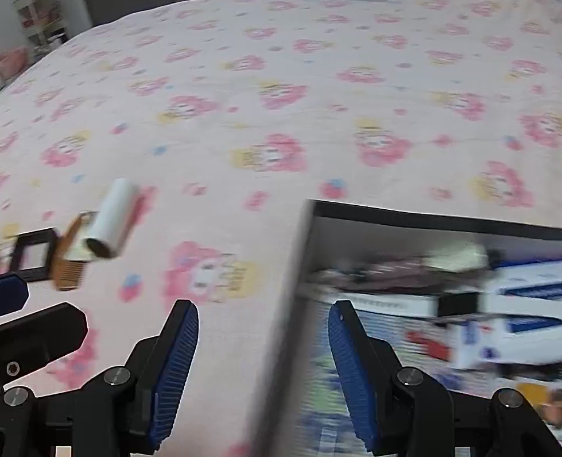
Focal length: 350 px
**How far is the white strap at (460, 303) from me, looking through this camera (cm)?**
25 centimeters.

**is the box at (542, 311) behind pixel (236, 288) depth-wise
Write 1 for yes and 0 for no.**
0

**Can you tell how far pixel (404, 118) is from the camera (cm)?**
49 centimeters.

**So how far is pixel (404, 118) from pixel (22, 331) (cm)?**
53 centimeters.

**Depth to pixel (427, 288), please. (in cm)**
27 centimeters.

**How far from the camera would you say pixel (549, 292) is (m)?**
0.23 meters.

